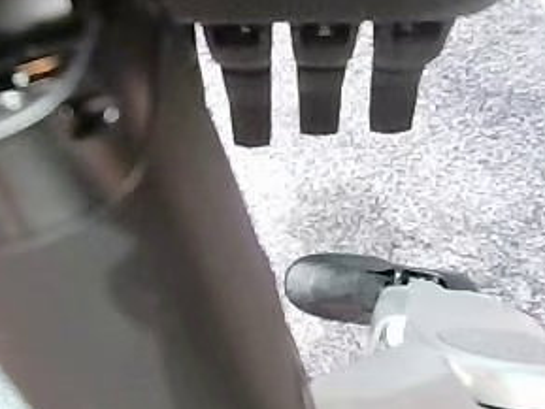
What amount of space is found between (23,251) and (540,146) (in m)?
0.622

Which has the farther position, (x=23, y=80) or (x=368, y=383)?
(x=368, y=383)

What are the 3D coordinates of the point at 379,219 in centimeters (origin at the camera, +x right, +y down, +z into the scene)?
(11.5, 1.5, 61.4)

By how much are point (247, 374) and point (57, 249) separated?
40mm

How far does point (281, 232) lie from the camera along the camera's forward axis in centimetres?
62.9

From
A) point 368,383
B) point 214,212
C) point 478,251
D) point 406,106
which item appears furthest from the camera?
point 478,251

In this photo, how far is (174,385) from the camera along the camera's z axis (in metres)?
0.082

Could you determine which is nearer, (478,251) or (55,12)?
(55,12)

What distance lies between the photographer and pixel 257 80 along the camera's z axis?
0.150 metres

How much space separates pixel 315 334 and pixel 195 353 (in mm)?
548

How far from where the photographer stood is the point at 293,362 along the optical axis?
10.6 centimetres

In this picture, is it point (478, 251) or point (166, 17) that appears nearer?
point (166, 17)

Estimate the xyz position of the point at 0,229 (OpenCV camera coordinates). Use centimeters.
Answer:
(-2.9, 0.2, 6.0)

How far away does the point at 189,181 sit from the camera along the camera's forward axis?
0.071m

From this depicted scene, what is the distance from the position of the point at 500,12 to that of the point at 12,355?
660mm

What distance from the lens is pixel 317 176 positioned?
24.83 inches

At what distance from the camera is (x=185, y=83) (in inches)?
2.72

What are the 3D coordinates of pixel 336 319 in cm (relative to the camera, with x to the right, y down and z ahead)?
(6.7, 12.1, 61.1)

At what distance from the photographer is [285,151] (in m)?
0.643

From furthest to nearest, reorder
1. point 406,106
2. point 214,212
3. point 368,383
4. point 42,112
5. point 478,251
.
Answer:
point 478,251, point 368,383, point 406,106, point 214,212, point 42,112

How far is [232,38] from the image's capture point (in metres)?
0.130

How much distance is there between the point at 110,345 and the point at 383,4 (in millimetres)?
55
